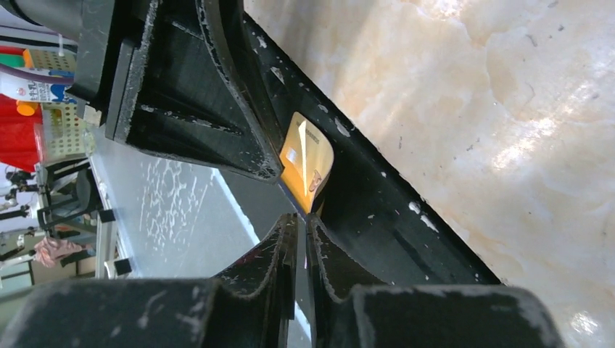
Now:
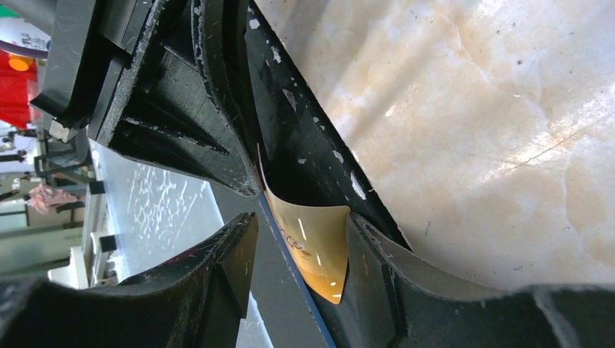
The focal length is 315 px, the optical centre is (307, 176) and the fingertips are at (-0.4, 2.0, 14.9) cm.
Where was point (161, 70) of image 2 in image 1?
[168, 56]
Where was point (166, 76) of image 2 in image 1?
[174, 61]
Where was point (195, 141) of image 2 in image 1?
[209, 123]
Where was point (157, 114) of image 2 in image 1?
[168, 102]
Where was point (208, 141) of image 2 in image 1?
[221, 122]
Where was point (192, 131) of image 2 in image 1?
[204, 115]
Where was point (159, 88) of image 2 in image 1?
[169, 75]
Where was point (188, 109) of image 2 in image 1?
[197, 93]
